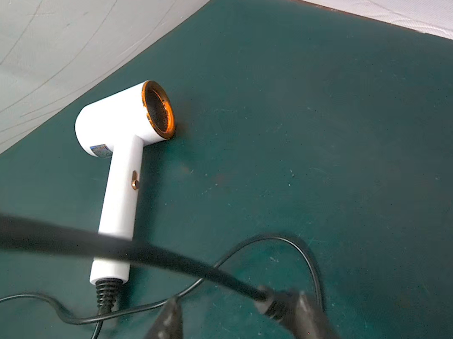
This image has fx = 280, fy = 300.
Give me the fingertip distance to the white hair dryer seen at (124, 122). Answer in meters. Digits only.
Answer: 0.318
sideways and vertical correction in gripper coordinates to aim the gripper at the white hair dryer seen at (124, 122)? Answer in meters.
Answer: 0.144 to the left, 0.046 down
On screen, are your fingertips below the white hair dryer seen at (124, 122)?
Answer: yes
